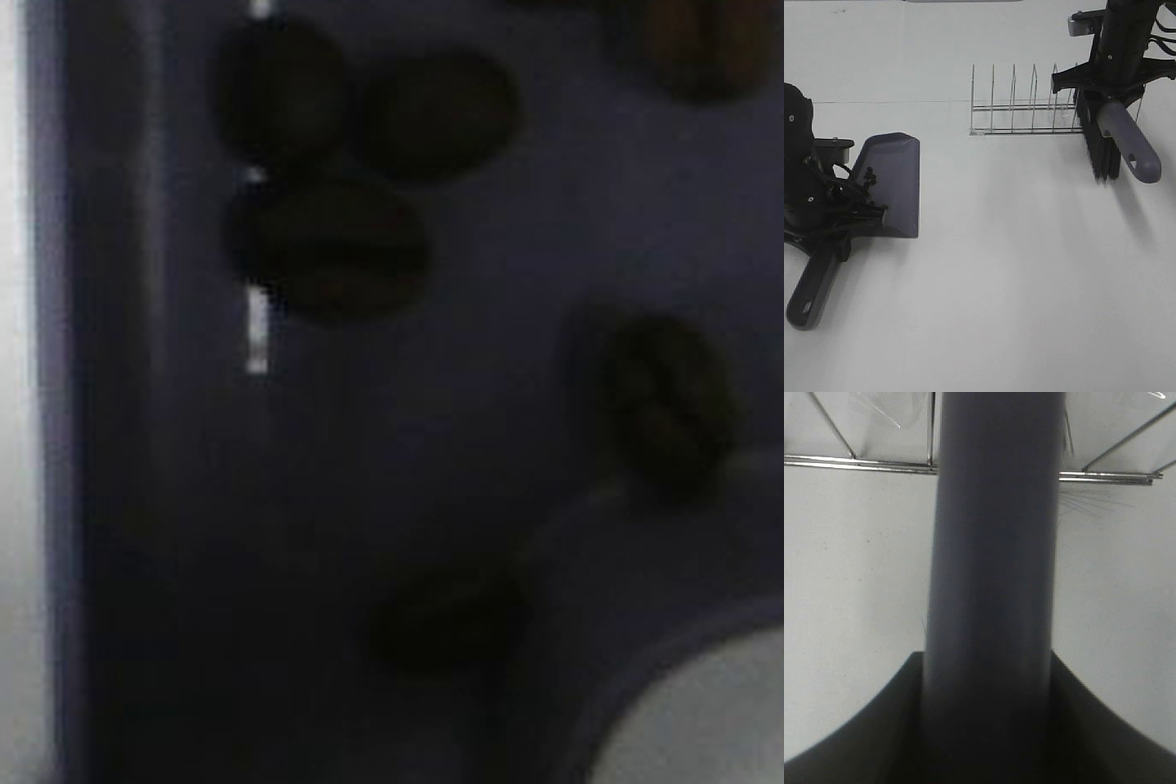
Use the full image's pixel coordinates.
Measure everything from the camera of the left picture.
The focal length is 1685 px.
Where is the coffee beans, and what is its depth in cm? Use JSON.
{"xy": [447, 118], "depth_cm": 12.2}
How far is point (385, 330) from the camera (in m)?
0.131
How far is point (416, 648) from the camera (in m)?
0.132
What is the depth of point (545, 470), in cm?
13.4
